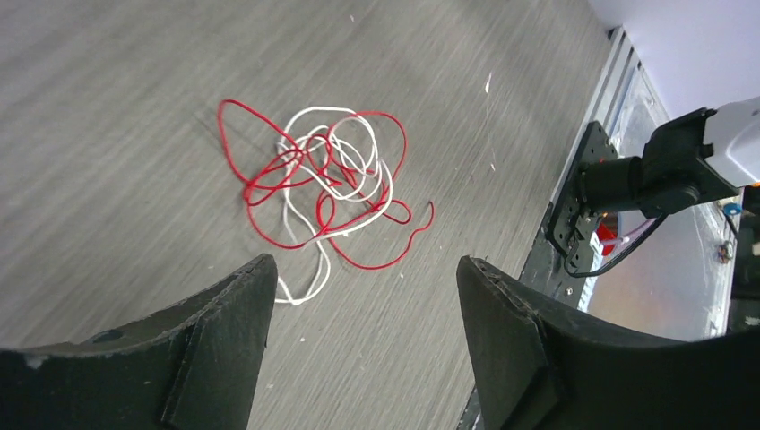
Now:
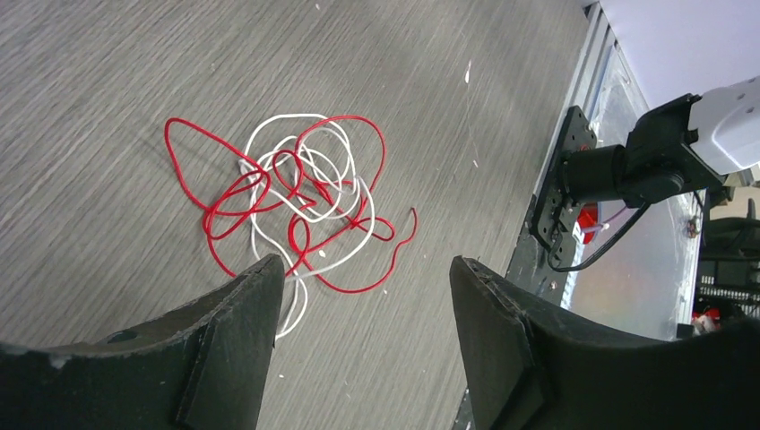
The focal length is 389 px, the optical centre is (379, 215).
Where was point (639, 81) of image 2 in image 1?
[664, 101]
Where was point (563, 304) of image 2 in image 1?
[578, 309]
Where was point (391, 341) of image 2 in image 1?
[405, 323]
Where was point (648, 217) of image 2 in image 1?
[673, 236]
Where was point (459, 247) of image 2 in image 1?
[474, 243]
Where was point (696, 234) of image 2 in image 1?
[728, 259]
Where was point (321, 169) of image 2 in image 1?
[348, 156]
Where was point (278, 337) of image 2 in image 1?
[302, 302]
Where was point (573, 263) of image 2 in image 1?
[590, 271]
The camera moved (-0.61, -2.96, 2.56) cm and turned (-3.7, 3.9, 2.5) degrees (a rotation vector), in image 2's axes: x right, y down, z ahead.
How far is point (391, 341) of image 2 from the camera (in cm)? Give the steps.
In image 1: (405, 323)
Lens distortion: small
Corrected for the turn = (405, 323) rotated by (3.7, -3.9, -2.5) degrees = (382, 296)
Disparity in y = 296 − 341 = -45 px
Pixels from centre = 296 − 215 = 81 px
Depth = (focal length × move down − pixels from centre × move ahead) ÷ disparity = (389 × (-2.96) − 81 × 2.56) ÷ (-45) = (-1151.44 − 207.36) ÷ (-45) = -1358.8 ÷ (-45) = 30.2 cm
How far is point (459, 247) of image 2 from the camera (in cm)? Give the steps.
In image 1: (474, 243)
Lens distortion: small
Corrected for the turn = (474, 243) rotated by (3.7, -3.9, -2.5) degrees = (447, 214)
Disparity in y = 214 − 247 = -33 px
Pixels from centre = 214 − 215 = -1 px
Depth = (focal length × move down − pixels from centre × move ahead) ÷ disparity = (389 × (-2.96) − (-1) × 2.56) ÷ (-33) = (-1151.44 − (-2.56)) ÷ (-33) = -1148.88 ÷ (-33) = 34.8 cm
